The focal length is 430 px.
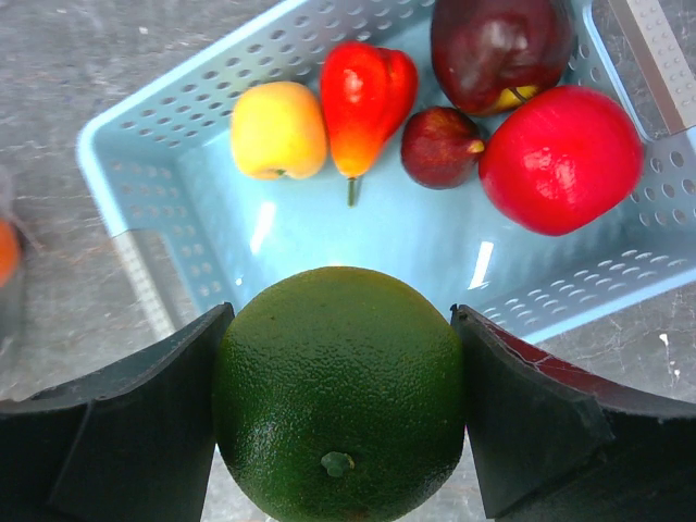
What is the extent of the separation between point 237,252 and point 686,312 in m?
0.308

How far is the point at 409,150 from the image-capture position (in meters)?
0.259

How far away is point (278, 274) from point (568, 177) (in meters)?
0.197

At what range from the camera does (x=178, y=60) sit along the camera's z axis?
0.316m

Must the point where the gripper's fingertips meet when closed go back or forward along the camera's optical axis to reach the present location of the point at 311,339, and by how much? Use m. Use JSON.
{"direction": "back", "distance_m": 0.047}

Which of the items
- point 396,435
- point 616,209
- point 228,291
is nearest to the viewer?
point 396,435

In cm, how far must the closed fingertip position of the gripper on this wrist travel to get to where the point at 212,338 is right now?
4.7

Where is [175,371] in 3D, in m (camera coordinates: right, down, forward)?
(-0.038, 0.024, 0.094)

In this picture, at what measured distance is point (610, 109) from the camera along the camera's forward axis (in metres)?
0.207

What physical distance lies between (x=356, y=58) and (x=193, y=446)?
21.0 cm

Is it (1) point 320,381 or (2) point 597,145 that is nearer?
(1) point 320,381

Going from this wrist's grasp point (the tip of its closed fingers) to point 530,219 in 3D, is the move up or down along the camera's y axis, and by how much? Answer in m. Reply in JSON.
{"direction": "up", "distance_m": 0.040}

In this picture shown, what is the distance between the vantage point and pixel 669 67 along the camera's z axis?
0.628ft

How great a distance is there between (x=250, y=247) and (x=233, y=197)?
0.039 m

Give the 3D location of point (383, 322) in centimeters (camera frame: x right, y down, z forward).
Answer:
(0.9, 1.5, 10.6)

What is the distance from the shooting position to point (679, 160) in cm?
20.7

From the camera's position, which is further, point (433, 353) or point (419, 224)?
point (419, 224)

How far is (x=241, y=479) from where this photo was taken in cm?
10.4

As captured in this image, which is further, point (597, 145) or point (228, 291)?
point (228, 291)

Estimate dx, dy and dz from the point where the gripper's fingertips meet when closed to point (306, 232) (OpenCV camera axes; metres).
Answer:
(-0.028, -0.039, 0.157)

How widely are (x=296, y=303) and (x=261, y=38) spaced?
18.9 centimetres

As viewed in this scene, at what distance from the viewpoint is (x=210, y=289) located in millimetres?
293

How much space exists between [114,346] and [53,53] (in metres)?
0.238

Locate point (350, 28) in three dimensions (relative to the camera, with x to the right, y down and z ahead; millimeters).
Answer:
(2, -148, 266)

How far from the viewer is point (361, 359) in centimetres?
10.0

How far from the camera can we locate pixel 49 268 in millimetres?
348

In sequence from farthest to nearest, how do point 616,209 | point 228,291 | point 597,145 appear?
point 228,291 → point 616,209 → point 597,145
